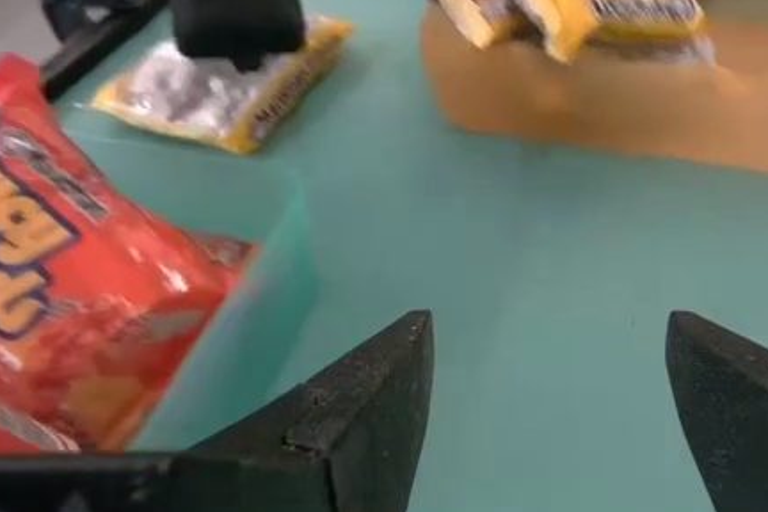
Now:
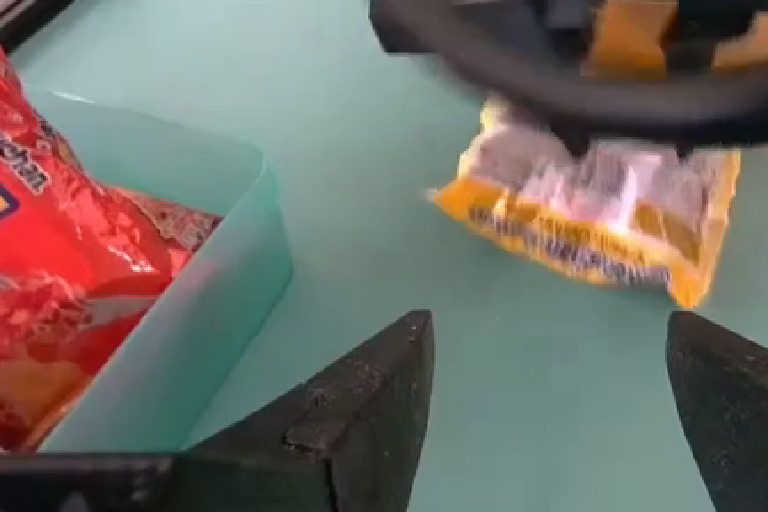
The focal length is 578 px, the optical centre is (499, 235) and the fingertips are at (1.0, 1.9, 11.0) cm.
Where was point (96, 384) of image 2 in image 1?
[164, 398]
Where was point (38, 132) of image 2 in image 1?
[90, 170]
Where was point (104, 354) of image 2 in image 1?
[166, 369]
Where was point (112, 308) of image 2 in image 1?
[172, 325]
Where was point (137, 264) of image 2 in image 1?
[191, 284]
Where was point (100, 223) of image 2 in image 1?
[155, 248]
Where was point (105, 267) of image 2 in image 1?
[163, 288]
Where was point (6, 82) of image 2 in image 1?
[57, 127]
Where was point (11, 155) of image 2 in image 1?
[71, 190]
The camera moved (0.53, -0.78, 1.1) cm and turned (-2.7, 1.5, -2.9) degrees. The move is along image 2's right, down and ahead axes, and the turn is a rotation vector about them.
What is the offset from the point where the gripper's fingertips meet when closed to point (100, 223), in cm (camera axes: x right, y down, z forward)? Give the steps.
In image 1: (155, 248)
Lens distortion: small
With the camera's turn undone = (155, 248) rotated by (2.7, -1.5, 2.9) degrees = (134, 203)
Disparity in x = 134 − 100 = 34 px
Pixels from centre = 134 − 499 = -365 px
Depth = (focal length × move right − pixels from centre × move ahead) ÷ disparity = (578 × 0.53 − (-365) × 1.1) ÷ 34 = (306.34 − (-401.5)) ÷ 34 = 707.84 ÷ 34 = 20.8 cm
Right of the camera = (x − centre x) × depth ÷ focal length = (100 − 499) × 20.8 ÷ 578 = -14.4 cm
Down from the camera = (y − centre y) × depth ÷ focal length = (223 − 235) × 20.8 ÷ 578 = -0.4 cm
From the fingertips = (right, down, depth) − fingertips = (-14.4, -0.4, 20.8) − (1.0, 1.9, 11.0) = (-15.4, -2.3, 9.8) cm
Between the fingers? no
